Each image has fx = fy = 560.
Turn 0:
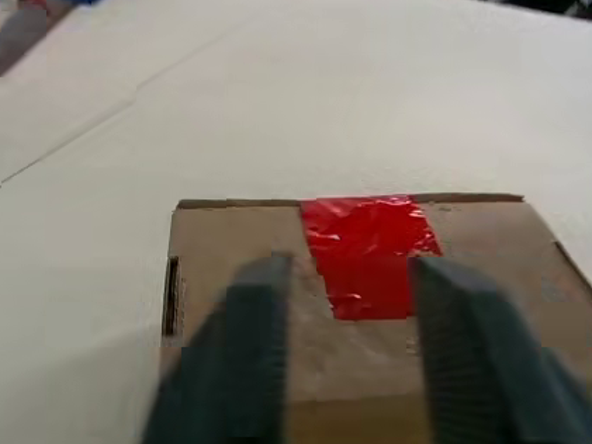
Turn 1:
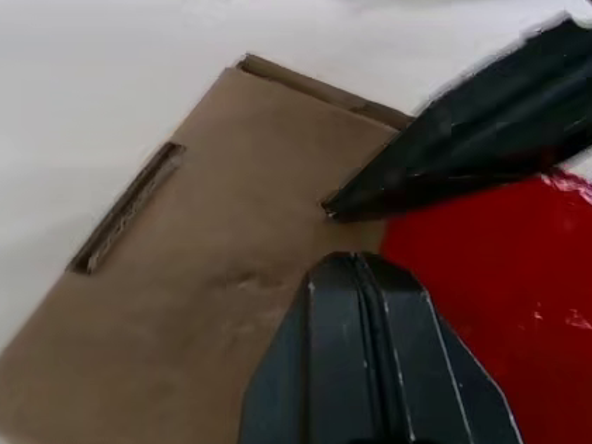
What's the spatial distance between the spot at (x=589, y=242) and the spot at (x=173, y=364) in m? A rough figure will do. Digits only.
0.08
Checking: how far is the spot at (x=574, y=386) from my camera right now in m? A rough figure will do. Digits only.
0.09
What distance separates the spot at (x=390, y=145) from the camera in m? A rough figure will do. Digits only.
0.11
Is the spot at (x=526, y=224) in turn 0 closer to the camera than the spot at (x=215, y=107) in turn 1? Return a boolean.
False
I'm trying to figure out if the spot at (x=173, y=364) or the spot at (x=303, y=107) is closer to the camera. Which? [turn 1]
spot at (x=173, y=364)
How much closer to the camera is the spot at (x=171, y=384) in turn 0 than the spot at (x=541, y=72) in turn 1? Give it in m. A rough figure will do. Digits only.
0.03
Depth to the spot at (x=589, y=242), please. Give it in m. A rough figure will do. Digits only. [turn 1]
0.11
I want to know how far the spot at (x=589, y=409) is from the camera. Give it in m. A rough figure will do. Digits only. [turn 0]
0.06
